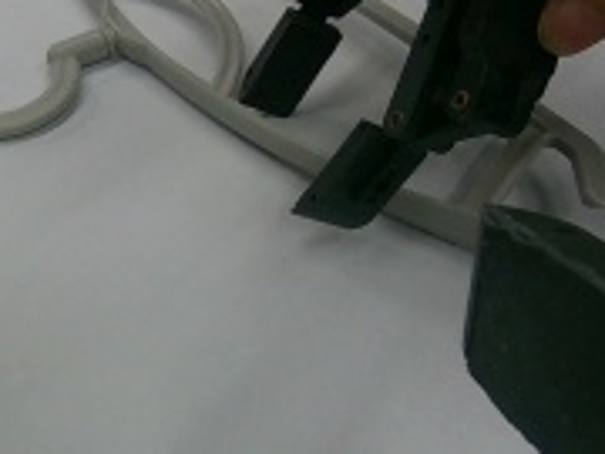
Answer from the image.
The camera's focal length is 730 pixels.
Straight-line distance, the spot at <542, 1> to the spot at <233, 415> in inches?
Answer:
5.3
What distance separates the spot at <371, 432> from the camera in inches?
Answer:
8.2
Tell me the distance between the spot at <371, 432> and the spot at <294, 388>. Report lengths in inches.
Answer:
0.9
what is distance of the spot at <233, 415> to the camera
Report lengths in inches.
Answer:
8.0
I'd like the distance from the camera to the spot at <542, 1>. Report lengths in inches.
Answer:
7.7
Need depth of the spot at <294, 287> from the camera. Report lengths in inches.
Answer:
9.3
Which is closer: the spot at <539, 428>, the spot at <294, 388>?
Answer:
spot at <539, 428>
